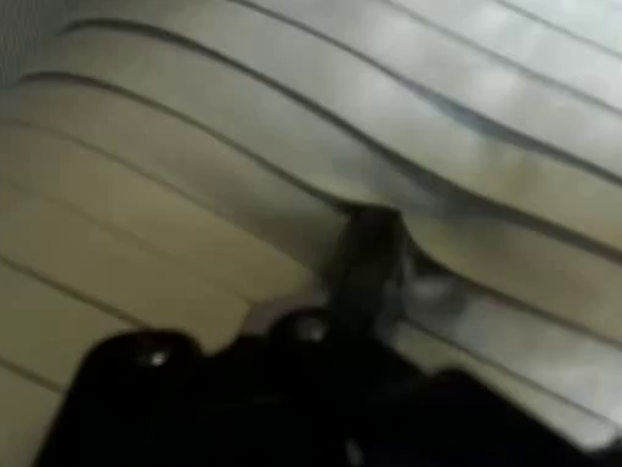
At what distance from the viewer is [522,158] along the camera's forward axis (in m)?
0.16

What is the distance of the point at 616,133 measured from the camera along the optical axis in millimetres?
164

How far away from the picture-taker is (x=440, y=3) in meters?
0.17

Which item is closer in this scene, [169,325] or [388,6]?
[169,325]

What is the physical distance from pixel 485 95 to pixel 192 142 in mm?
54

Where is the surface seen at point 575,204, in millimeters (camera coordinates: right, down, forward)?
(48, -5, 157)

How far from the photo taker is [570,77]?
0.17 meters

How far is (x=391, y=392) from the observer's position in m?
0.10

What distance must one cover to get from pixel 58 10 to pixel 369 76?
0.17 m

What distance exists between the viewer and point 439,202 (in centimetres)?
15.5

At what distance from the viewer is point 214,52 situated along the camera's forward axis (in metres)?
0.16

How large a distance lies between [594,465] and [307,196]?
0.08 m

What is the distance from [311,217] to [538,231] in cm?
4.0

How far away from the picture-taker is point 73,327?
13.5 centimetres

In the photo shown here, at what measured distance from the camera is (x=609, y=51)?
17.4cm

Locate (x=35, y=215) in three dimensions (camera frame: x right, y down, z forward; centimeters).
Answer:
(-4.1, -0.3, 14.4)

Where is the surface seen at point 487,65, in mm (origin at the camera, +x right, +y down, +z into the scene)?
(34, -32, 166)

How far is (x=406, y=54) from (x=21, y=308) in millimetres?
77

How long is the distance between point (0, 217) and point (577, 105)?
0.334 ft
